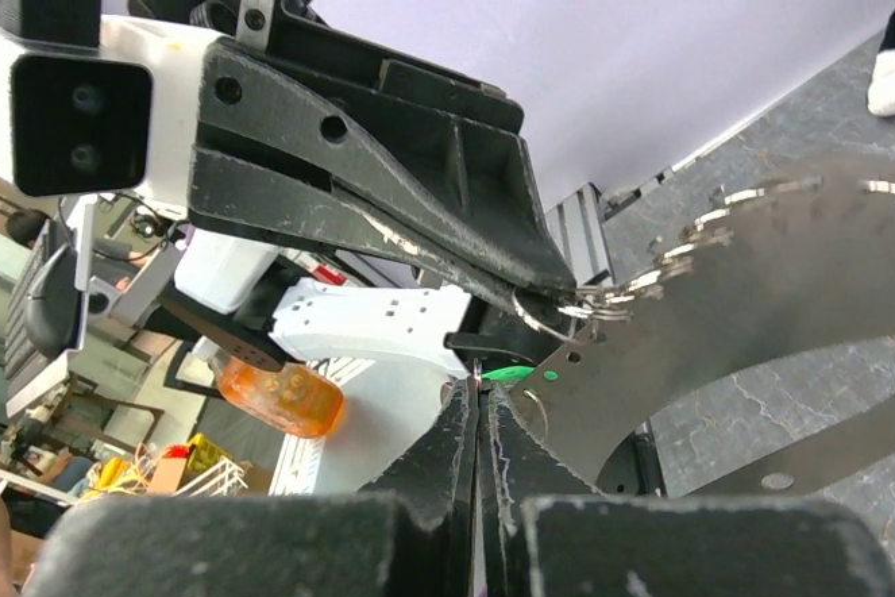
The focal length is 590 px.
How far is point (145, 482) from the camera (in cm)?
274.0
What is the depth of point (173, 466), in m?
2.77
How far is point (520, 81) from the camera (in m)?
0.62
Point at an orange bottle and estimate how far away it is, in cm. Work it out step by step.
Position in the image: (292, 397)
Opposite edges: (194, 348), (336, 420)
Apparent size = sqrt((336 - 194)**2 + (420 - 348)**2) = 159 px
True size ~ 20.3 cm
Depth = focal length * true size / apparent size = 590 * 20.3 / 159 = 75.3 cm
